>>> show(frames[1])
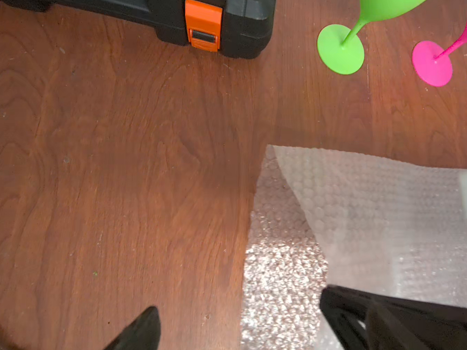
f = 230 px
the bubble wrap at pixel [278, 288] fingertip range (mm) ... 177
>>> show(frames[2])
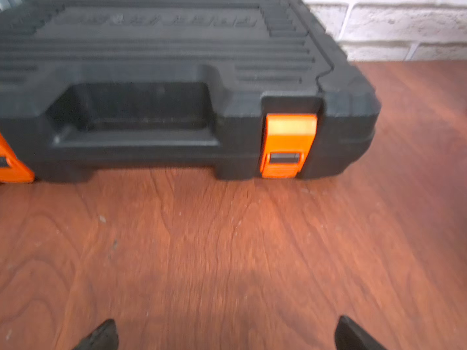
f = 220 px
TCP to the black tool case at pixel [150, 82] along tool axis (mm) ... 128
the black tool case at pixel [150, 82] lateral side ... left
